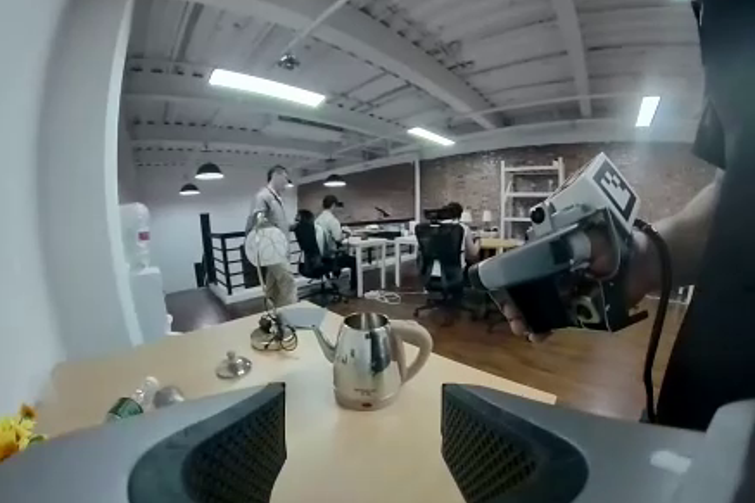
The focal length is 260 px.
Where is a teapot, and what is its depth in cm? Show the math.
Pixel: (368, 353)
Edges: (334, 371), (431, 339)
Apparent size = sqrt((431 - 334)^2 + (371 - 339)^2) = 102 px
Physical size ≈ 21.2 cm
Depth = focal length * physical size / apparent size = 260 * 21.2 / 102 = 54.0 cm
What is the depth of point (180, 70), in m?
2.211
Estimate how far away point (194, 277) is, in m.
5.171
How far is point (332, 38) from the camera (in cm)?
175.2
